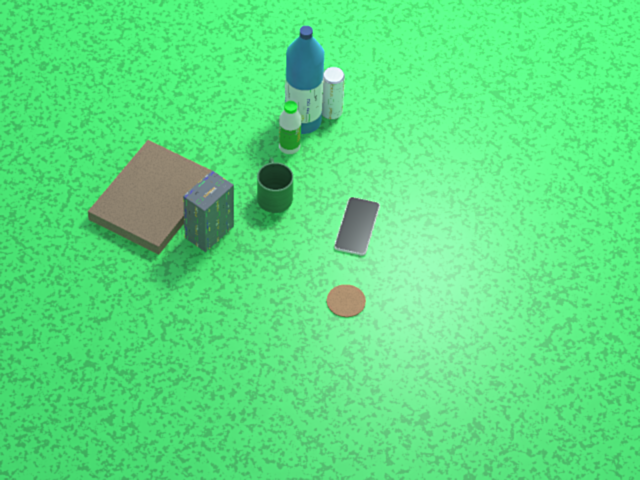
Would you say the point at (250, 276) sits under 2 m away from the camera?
no
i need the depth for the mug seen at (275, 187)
about 4.61 m
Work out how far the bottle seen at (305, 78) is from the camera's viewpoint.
about 4.56 m
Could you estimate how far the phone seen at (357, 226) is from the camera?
about 4.55 m
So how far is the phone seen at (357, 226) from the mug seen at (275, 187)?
about 0.22 m
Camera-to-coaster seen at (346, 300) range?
about 4.43 m
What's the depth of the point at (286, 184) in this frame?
about 4.60 m
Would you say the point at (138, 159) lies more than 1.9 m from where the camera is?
yes
